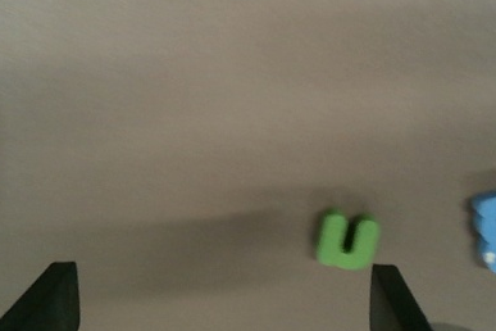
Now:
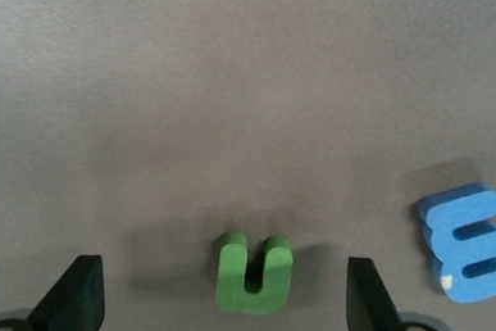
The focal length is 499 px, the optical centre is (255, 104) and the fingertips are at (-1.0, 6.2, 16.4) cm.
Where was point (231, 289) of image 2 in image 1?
[330, 249]
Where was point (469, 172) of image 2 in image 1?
out of view
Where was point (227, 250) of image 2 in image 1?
[329, 220]
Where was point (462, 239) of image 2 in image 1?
out of view
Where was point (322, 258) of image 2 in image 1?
[397, 232]
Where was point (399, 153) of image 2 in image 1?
[456, 159]
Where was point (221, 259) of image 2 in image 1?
[323, 226]
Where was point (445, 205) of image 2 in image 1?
[492, 201]
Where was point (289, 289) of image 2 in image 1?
[374, 252]
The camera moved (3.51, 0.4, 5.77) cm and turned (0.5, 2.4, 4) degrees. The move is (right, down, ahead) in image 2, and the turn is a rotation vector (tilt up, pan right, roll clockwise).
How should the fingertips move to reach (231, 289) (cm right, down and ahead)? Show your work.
Match in image 1: (330, 249)
Lens distortion: small
Without the rotation = (330, 249) rotated by (-0.5, -2.4, -4) degrees = (319, 248)
Disparity in x = 319 - 231 = 88 px
Pixels from centre = 319 - 255 = 64 px
Depth = (focal length · move right - pixels from centre · move ahead) / disparity = (499 · 3.51 - 64 · 5.77) / 88 = (1751.49 - 369.28) / 88 = 1382.21 / 88 = 15.7 cm
Right of the camera = (x - centre x) · depth / focal length = (231 - 255) · 15.7 / 499 = -0.8 cm
Down from the camera = (y - centre y) · depth / focal length = (289 - 104) · 15.7 / 499 = 5.8 cm
Offset = (right, down, depth) - fingertips = (-0.8, 5.8, 15.7) - (-1.0, 6.2, 16.4) = (0.2, -0.4, -0.7) cm
Between the fingers? yes
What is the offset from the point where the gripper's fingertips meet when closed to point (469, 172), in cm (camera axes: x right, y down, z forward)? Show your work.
Match in image 1: out of view, so can't triangulate
Depth ≈ 16.0 cm
Right of the camera = (x - centre x) · depth / focal length = (469 - 255) · 16.0 / 499 = 6.9 cm
Down from the camera = (y - centre y) · depth / focal length = (172 - 104) · 16.0 / 499 = 2.2 cm
Offset = (right, down, depth) - fingertips = (6.9, 2.2, 16.0) - (-1.0, 6.2, 16.4) = (7.9, -4.0, -0.4) cm
Between the fingers? no
